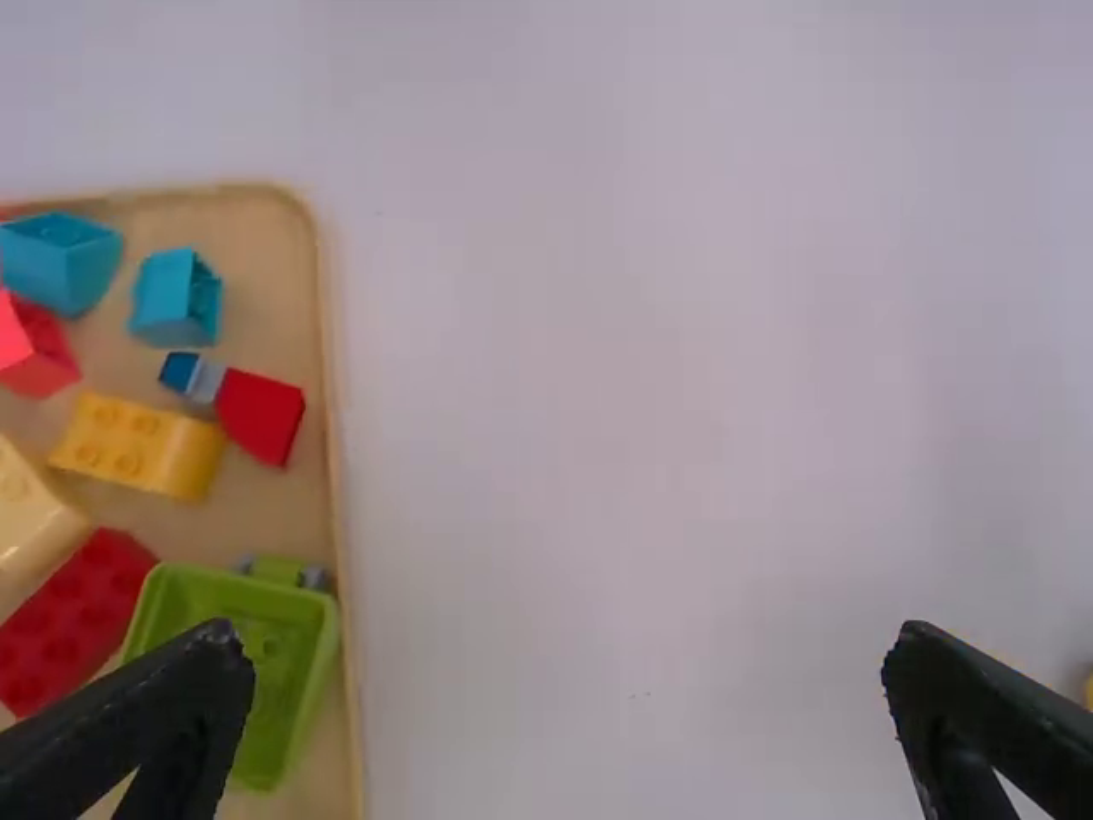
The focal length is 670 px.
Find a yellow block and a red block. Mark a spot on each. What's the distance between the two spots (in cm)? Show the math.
Yellow block: at (127, 443), depth ≈ 26.2 cm
Red block: at (58, 639), depth ≈ 24.5 cm
Gap across the image ≈ 7.4 cm
Depth gap = 26.2 - 24.5 = 1.7 cm
Total distance = √(gap across the image² + depth gap²) = √(7.4² + 1.7²) = 7.6 cm
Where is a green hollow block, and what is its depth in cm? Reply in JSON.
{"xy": [286, 624], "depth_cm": 24.7}
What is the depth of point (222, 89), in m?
0.323
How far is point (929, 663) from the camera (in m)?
0.085
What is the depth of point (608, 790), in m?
0.264
